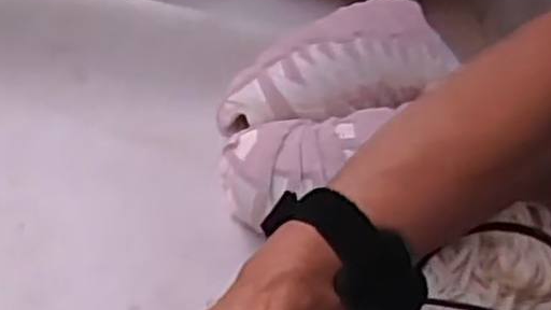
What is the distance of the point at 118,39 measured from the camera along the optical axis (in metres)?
1.05

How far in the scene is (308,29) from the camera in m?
0.98

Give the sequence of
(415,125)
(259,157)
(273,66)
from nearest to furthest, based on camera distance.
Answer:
(415,125), (259,157), (273,66)

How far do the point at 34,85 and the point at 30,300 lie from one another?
1.008 feet

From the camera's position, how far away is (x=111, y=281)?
87.0 centimetres

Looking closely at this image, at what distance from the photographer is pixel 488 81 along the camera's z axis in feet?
1.20

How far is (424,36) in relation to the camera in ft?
3.25

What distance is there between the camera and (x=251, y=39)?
1095 mm

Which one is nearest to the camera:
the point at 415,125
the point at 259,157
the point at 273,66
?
the point at 415,125

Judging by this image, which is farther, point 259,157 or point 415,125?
point 259,157

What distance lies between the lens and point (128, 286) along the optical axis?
0.86 meters

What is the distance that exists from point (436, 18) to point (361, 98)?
0.40 meters

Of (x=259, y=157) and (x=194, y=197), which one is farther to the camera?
(x=194, y=197)

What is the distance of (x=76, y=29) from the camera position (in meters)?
1.04

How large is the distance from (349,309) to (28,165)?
2.315ft

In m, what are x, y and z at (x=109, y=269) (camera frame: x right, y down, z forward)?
(-0.186, 0.128, 0.885)

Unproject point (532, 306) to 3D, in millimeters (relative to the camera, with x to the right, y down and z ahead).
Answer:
(278, 165, 939)

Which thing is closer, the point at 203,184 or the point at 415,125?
the point at 415,125

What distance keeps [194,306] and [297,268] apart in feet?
1.86

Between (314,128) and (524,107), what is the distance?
0.52 meters

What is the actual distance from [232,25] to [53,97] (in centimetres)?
26.7

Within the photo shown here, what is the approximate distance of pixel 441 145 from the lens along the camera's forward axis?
1.149ft

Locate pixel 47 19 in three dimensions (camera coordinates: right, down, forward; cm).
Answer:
(-30.2, -17.9, 102.7)
